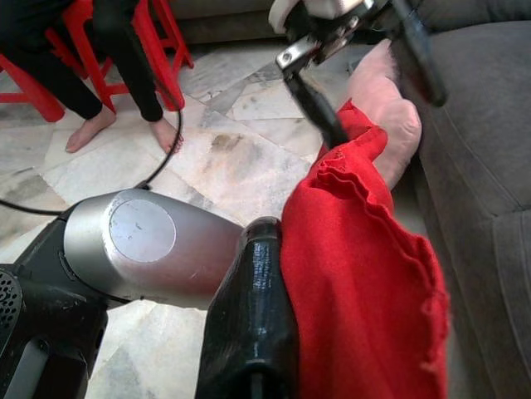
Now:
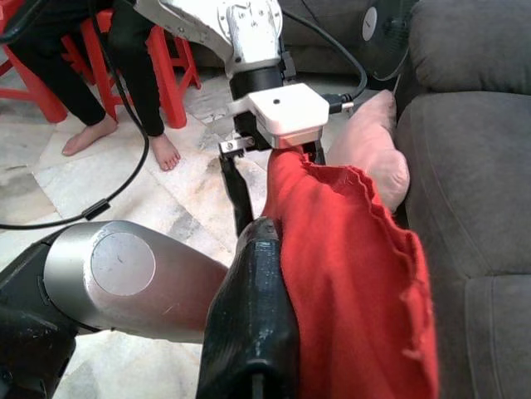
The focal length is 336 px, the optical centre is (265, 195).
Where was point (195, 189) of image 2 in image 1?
[203, 169]
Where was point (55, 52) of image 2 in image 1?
[42, 48]
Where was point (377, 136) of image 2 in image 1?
[382, 88]
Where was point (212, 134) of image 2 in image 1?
[212, 112]
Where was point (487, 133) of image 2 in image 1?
[500, 65]
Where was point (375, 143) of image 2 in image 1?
[381, 95]
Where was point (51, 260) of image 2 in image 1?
[69, 233]
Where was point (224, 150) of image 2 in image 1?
moved
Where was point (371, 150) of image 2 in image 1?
[377, 102]
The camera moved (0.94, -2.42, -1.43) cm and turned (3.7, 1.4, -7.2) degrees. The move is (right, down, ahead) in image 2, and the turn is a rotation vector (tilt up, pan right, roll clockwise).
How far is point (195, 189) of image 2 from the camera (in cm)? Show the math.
In image 1: (203, 169)
Lens distortion: small
Corrected for the turn = (203, 169) rotated by (-3.7, -1.4, 7.2) degrees = (197, 183)
Shift in y = 183 - 189 = -6 px, too small to triangulate
Estimated depth ≈ 117.8 cm
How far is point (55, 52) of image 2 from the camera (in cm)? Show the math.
In image 1: (42, 48)
Lens distortion: small
Corrected for the turn = (42, 48) rotated by (-3.7, -1.4, 7.2) degrees = (55, 44)
Shift in y = 44 - 52 = -8 px, too small to triangulate
Estimated depth ≈ 109.7 cm
